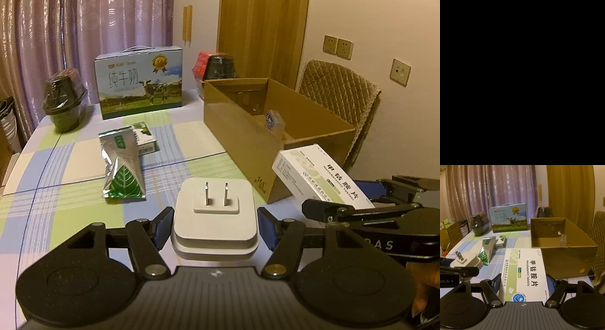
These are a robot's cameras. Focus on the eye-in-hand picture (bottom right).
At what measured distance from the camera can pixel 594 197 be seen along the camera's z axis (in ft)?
2.130

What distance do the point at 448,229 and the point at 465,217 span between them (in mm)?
672

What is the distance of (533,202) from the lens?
143.0 cm

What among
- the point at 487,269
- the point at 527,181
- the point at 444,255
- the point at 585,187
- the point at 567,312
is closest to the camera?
the point at 567,312

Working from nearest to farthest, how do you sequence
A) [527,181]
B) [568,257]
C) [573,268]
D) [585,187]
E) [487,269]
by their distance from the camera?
1. [568,257]
2. [573,268]
3. [487,269]
4. [585,187]
5. [527,181]

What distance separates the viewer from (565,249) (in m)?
0.237

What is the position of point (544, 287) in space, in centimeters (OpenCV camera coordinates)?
(2.8, 4.9, 10.8)

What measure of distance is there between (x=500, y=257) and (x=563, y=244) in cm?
30.8

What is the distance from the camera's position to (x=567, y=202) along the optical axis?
2.346 feet

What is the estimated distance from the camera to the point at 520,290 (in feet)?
0.350

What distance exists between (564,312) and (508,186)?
167.4 centimetres

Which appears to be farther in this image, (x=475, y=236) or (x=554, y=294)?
(x=475, y=236)

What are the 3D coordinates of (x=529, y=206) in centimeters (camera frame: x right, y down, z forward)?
(11.8, -67.1, 146.3)

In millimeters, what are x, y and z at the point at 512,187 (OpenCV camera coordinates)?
(-157, -985, 1315)

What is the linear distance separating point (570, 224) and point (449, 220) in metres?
1.665

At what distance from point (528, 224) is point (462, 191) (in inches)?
61.67

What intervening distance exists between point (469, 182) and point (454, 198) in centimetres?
51.2

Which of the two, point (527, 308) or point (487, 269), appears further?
point (487, 269)

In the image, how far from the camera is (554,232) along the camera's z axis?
1.813 feet

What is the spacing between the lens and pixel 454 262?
16.4 cm

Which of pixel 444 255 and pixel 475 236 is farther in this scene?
pixel 444 255

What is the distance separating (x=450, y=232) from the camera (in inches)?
41.84

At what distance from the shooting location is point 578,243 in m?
0.365
